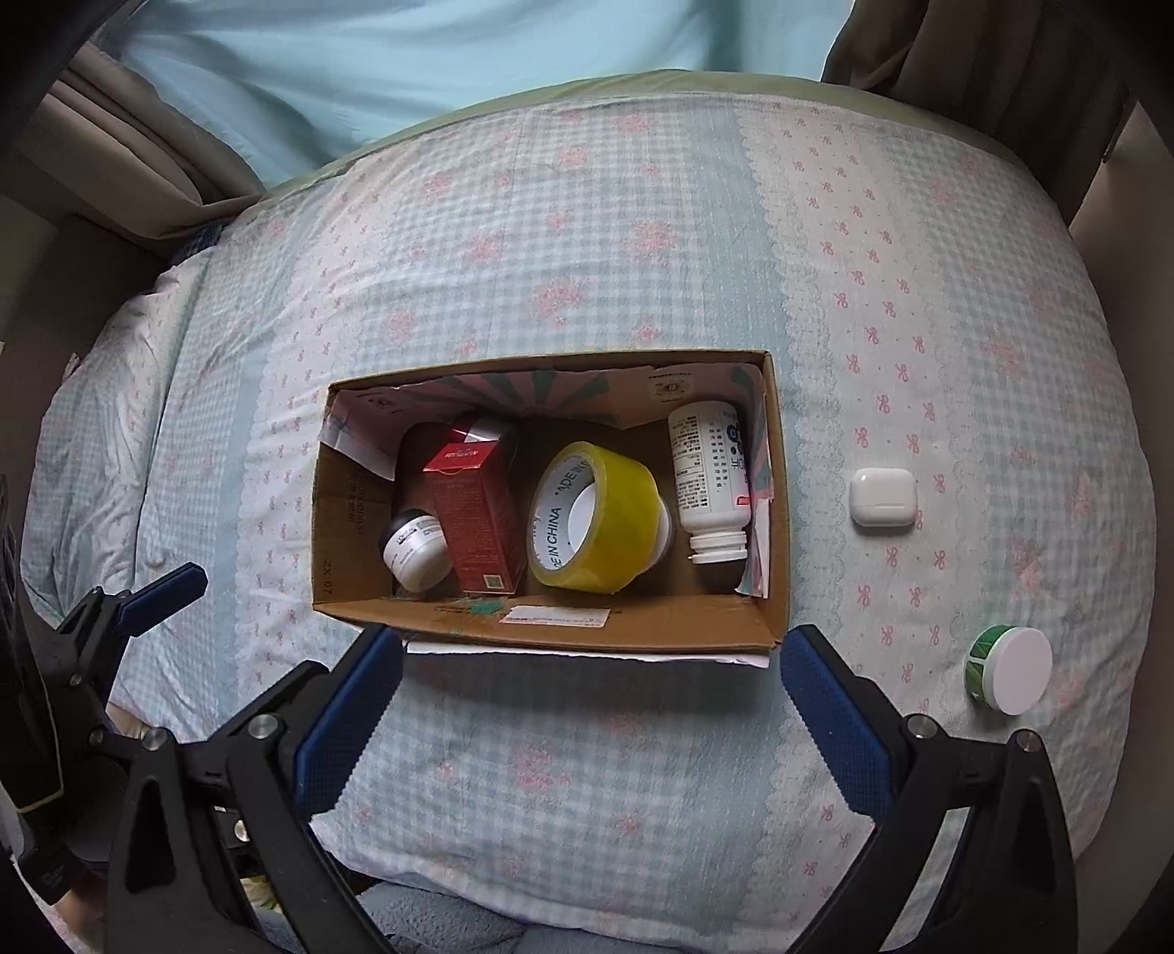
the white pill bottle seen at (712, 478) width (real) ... 4.7 cm.
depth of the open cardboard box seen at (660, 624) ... 25.7 cm.
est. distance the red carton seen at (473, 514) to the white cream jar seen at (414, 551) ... 6.6 cm.
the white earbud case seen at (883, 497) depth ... 28.0 cm.
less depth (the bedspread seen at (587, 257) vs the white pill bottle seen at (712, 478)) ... The white pill bottle.
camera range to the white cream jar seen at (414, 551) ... 31.3 cm.
